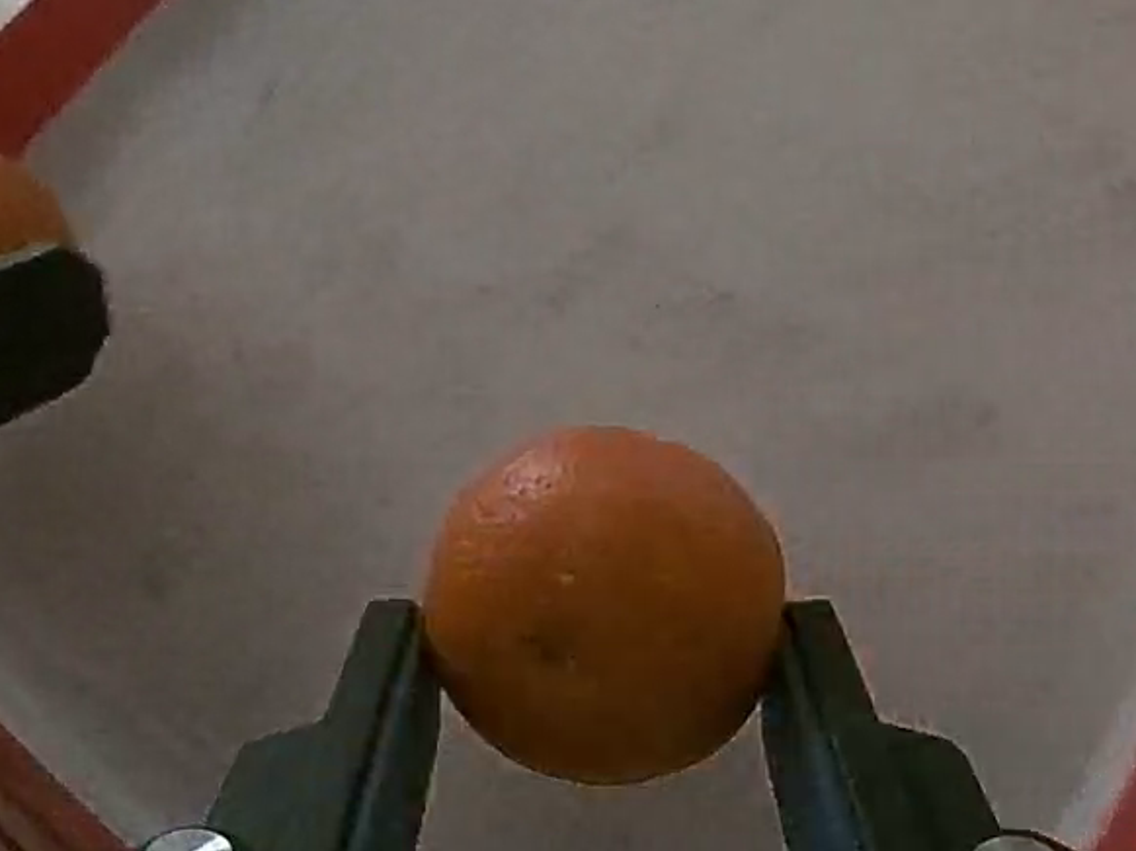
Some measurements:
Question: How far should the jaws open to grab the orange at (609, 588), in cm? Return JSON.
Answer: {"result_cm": 3.3}

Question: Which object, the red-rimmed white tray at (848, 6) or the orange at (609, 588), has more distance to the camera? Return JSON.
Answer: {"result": "red-rimmed white tray"}

